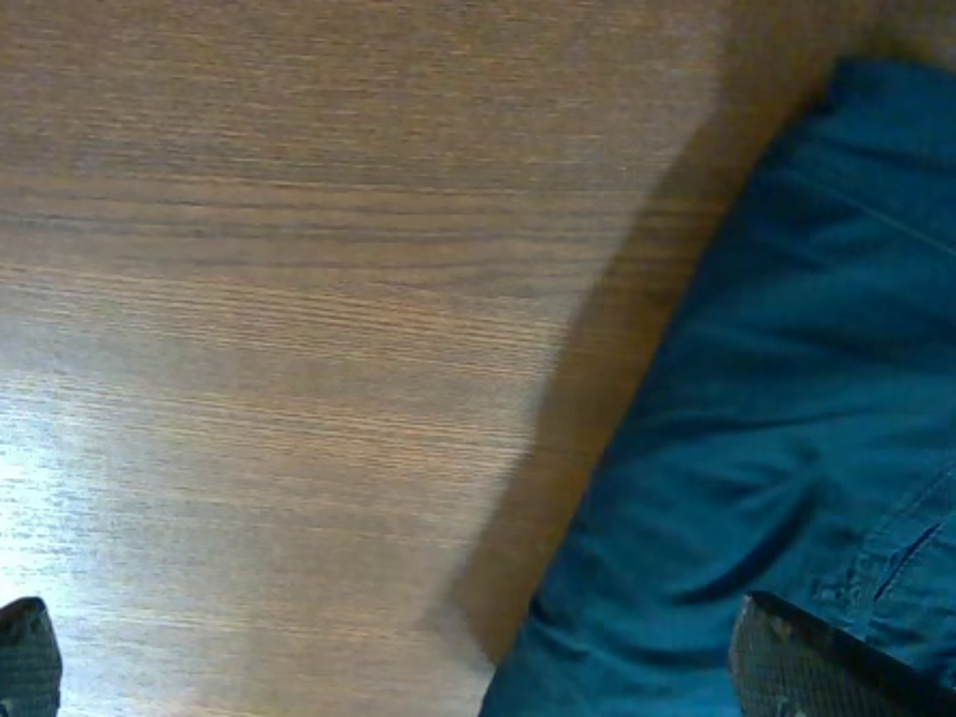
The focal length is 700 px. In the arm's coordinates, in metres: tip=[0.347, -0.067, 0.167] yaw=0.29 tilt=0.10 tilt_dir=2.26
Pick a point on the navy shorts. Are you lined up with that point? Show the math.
Navy shorts: pixel (843, 464)
Where the gripper would land: (416, 309)
Gap right in the picture ≈ 0.150 m
Gap up in the picture ≈ -0.043 m
Picture right, in the arm's axes = (cos(yaw), sin(yaw)) = (cos(0.29), sin(0.29)) = (0.958, 0.286)
Picture up, in the arm's axes = (-sin(yaw), cos(yaw)) = (-0.286, 0.958)
Move = gap right × picture right + gap up × picture up = 0.150 × (0.958, 0.286) + (-0.043) × (-0.286, 0.958) = (0.156, 0.002) m
New position = tip + move = (0.347, -0.067) + (0.156, 0.002) = (0.503, -0.065) m
Distance to move = √(0.156² + 0.002²) = 0.156 m
Lined up (within 0.02 m)? 0.156 ≥ 0.02, so no
